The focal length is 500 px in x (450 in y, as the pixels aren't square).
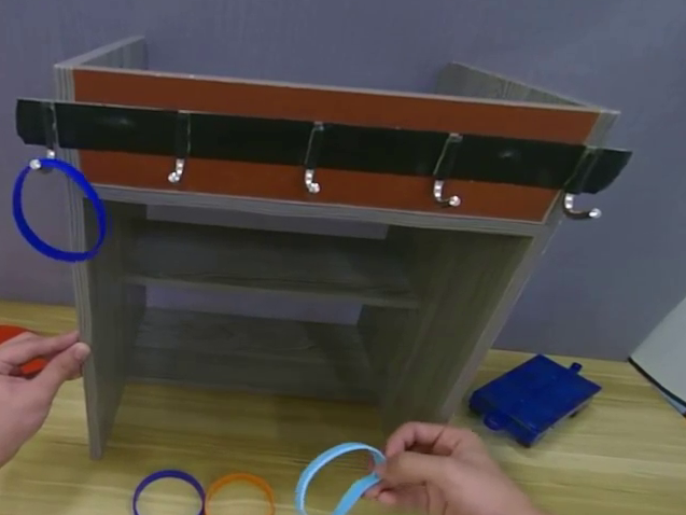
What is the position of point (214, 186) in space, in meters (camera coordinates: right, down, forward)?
(-0.080, -0.051, 0.313)

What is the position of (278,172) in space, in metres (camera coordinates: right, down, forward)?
(-0.040, -0.060, 0.318)

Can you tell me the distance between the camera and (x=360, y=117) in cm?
30.8

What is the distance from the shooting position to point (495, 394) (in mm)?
639

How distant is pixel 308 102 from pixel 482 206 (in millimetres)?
135

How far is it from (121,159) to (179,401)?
13.87 inches

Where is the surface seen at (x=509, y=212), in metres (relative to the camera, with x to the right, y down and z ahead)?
(0.102, -0.031, 0.362)

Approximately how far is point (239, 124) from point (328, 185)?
7.2 cm

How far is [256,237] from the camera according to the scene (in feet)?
1.990

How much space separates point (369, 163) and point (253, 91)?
9.0 centimetres

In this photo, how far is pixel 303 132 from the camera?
0.308m

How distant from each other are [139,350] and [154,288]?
0.122 m

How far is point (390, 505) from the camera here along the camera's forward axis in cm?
39.2

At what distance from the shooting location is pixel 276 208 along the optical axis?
343 mm

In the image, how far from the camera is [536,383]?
0.673 m

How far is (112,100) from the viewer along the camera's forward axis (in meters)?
0.275

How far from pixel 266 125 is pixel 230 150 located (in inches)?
1.05

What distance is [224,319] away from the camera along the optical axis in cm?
67.3
